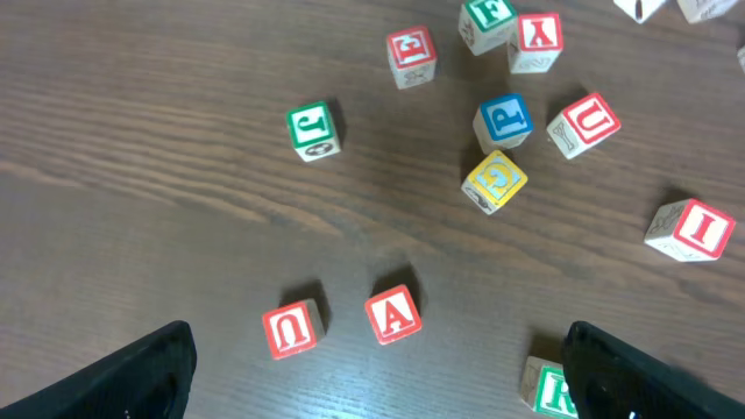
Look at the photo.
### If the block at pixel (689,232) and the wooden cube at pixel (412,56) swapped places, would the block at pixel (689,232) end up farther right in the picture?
no

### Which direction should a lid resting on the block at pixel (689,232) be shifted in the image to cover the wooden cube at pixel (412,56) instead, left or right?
left

